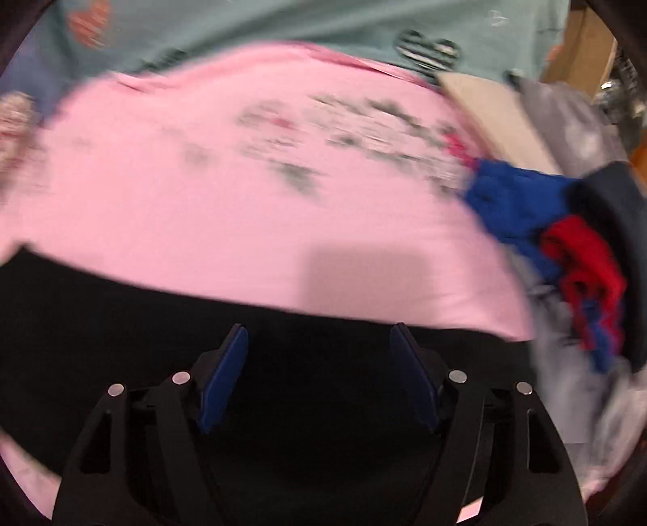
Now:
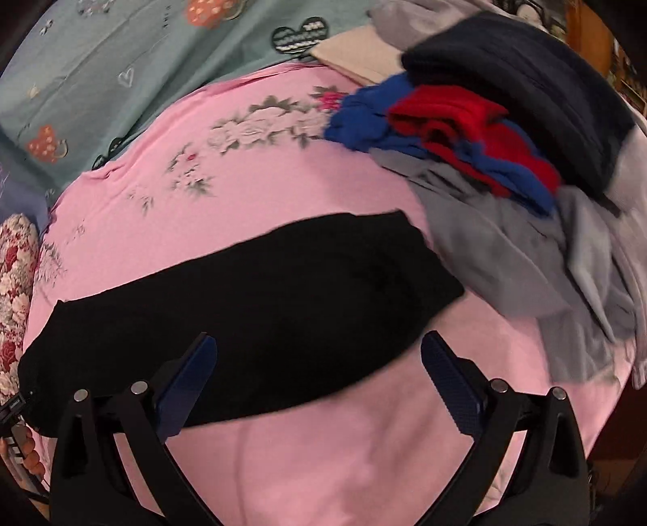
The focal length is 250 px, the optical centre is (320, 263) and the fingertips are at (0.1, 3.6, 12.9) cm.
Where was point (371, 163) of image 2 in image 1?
[502, 256]
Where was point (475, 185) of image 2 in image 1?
[573, 332]
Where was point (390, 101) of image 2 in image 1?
[540, 207]
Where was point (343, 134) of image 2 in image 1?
[486, 209]
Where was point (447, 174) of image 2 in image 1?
[560, 311]
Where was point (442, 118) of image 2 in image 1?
[598, 278]
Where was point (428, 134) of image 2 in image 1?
[576, 279]
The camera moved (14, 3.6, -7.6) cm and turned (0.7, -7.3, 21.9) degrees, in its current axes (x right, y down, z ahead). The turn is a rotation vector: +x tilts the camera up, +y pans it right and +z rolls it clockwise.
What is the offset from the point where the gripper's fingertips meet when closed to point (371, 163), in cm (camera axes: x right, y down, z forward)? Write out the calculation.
Match in image 1: (502, 256)
Lens distortion: too large to triangulate
Depth by eye ≈ 26.5 cm
Right of the camera ≈ 5.8 cm
Down from the camera ≈ -11.4 cm
From the fingertips = (right, down, depth) - fingertips = (5.8, -11.4, 26.5) - (0.1, 3.6, 12.9) = (5.7, -15.0, 13.6) cm
Between the fingers? no
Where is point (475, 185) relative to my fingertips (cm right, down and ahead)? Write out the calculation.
Match in image 1: (573, 332)
Lens distortion: too large to triangulate
Depth by eye ≈ 19.1 cm
Right of the camera ≈ 14.4 cm
Down from the camera ≈ -7.2 cm
From the fingertips = (right, down, depth) - fingertips = (14.4, -7.2, 19.1) - (0.1, 3.6, 12.9) = (14.3, -10.8, 6.2) cm
Between the fingers? no
